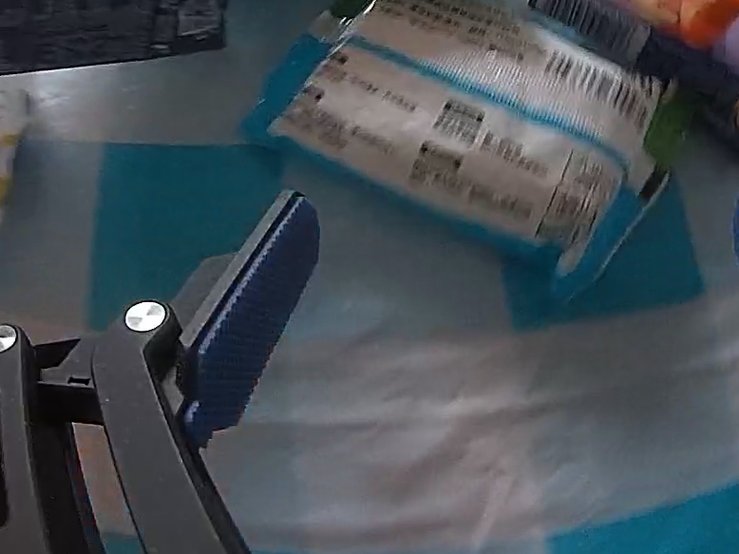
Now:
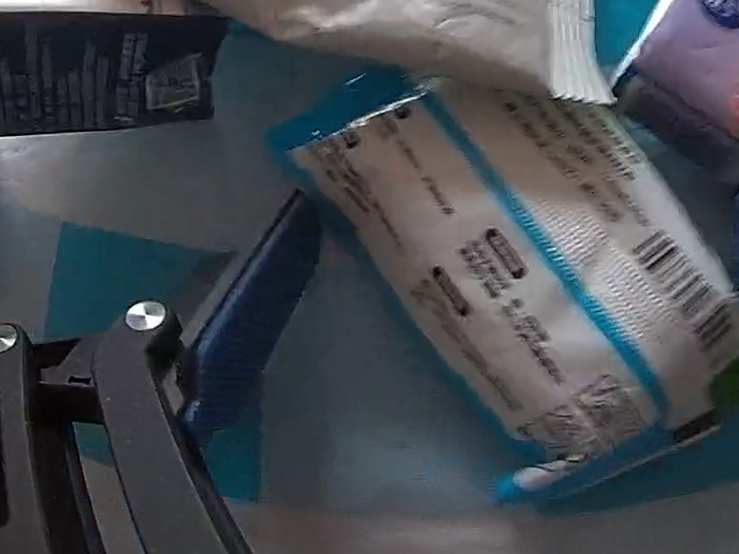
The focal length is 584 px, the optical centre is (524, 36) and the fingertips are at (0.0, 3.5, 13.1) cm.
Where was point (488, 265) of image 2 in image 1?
[459, 122]
